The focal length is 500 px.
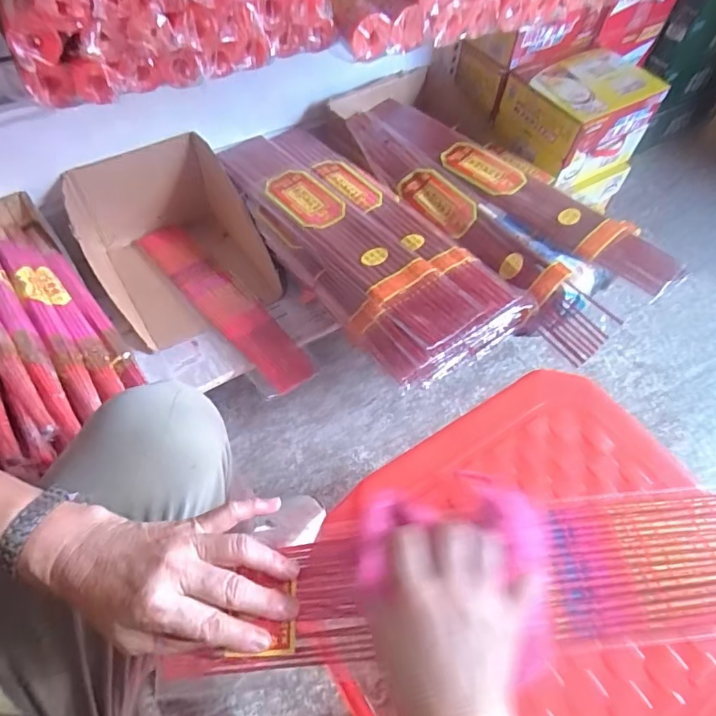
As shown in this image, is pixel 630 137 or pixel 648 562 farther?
pixel 630 137

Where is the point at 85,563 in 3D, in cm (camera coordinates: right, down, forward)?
(-17.7, 13.3, 32.6)

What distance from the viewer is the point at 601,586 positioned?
36.9 centimetres

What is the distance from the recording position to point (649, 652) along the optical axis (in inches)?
13.81

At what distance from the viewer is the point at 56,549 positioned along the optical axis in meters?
0.331

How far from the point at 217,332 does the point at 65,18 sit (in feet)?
1.853

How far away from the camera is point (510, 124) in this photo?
46.24 inches

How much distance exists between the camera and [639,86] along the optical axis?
1.125m

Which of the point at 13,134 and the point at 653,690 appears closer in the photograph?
the point at 653,690

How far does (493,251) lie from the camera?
0.907 metres

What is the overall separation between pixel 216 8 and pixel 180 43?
0.039 metres

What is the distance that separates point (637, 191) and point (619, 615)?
146.3cm

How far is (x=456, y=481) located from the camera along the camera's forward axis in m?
0.414

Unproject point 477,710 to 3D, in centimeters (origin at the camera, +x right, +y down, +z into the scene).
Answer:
(6.6, 19.5, 27.8)

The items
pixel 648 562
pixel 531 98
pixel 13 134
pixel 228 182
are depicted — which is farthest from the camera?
pixel 531 98

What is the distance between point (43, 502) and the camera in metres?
0.348

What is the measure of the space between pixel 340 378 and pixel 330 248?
28.6cm

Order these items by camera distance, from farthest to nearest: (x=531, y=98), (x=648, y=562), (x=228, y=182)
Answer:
(x=531, y=98) → (x=228, y=182) → (x=648, y=562)

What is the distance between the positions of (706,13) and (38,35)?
1.689 m

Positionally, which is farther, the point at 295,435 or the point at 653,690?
the point at 295,435

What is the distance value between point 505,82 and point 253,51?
871 mm

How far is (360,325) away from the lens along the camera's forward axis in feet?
2.515

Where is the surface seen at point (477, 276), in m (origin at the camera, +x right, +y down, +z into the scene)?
(0.194, -0.133, 0.816)
